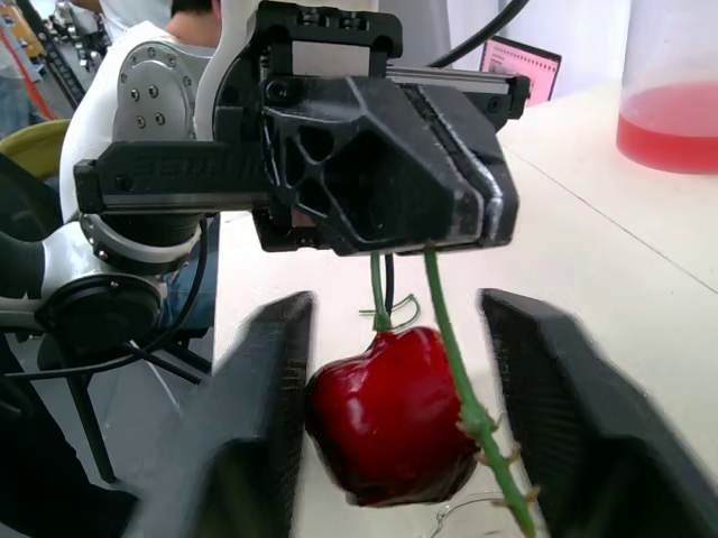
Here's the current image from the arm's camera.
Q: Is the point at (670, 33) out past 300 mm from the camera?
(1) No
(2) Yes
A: (2)
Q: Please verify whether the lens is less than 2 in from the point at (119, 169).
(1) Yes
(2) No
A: (2)
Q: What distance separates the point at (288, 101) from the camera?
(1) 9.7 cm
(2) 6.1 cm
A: (1)
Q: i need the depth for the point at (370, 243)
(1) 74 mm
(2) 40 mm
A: (1)
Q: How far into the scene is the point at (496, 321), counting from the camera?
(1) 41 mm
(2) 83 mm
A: (2)
